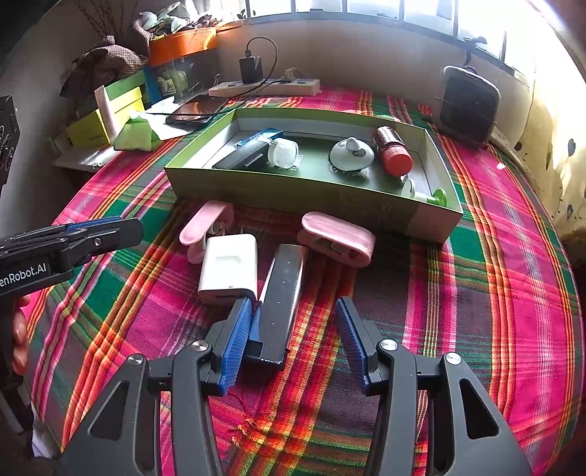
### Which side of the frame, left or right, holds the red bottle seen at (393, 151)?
right

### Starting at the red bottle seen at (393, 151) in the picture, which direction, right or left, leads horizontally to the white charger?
left

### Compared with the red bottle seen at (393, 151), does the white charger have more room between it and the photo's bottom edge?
no

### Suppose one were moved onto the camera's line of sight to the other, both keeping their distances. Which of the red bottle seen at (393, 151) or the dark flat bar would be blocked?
the red bottle

